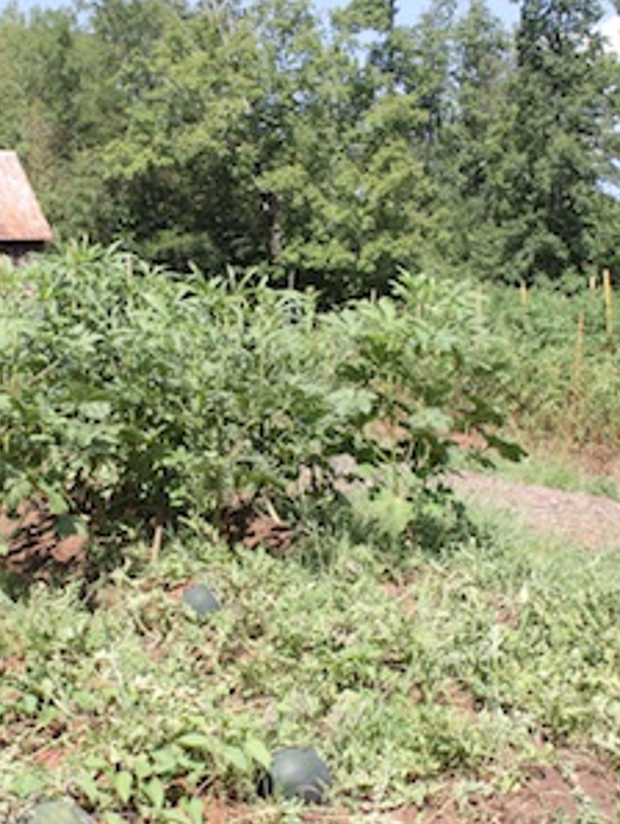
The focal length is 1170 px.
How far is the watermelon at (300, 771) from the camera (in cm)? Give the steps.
Edges: (261, 778), (332, 778)
True size ~ 18.1 cm
Size in pixels = 332 - 261 = 71 px
Distance from the camera = focal length * true size / size in pixels = 1170 * 18.1 / 71 = 298.3 cm
